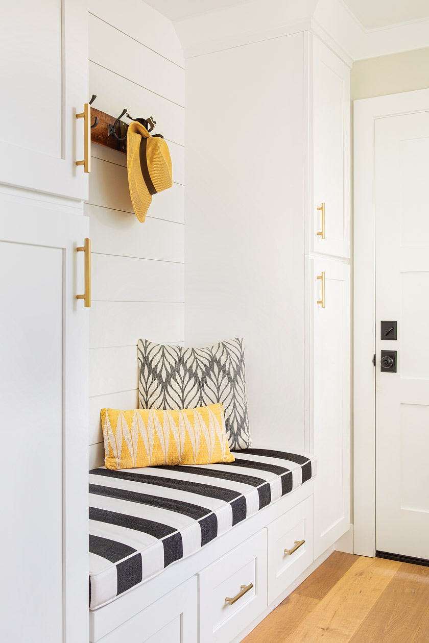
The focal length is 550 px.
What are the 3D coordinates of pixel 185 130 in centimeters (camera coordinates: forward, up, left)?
(257, 89, 14)

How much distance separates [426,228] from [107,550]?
6.50 ft

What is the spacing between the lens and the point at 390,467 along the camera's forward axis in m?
2.59

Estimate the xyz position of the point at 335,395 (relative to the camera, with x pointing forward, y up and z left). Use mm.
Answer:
(2494, -338, -550)

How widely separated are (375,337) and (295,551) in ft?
3.48

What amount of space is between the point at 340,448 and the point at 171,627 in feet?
4.38

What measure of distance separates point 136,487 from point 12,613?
738mm

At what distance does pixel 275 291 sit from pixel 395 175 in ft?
2.77

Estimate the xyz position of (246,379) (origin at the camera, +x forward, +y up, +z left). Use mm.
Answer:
(2408, -255, -142)

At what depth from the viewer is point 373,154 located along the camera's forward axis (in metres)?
2.63

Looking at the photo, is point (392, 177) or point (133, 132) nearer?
point (133, 132)

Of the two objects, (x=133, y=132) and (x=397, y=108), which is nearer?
(x=133, y=132)

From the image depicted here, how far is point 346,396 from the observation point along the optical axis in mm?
2600

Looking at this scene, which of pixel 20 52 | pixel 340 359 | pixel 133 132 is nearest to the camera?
pixel 20 52

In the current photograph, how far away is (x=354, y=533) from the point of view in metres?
2.64

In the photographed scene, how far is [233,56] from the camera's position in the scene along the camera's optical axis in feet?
7.92

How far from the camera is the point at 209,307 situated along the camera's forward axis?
8.21 ft

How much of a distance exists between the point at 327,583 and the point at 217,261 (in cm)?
147

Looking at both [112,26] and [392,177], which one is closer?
[112,26]

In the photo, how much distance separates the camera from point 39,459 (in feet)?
3.66

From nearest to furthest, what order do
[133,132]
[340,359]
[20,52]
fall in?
[20,52]
[133,132]
[340,359]

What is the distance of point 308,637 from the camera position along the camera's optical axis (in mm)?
1903

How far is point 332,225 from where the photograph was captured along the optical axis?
2.46 m
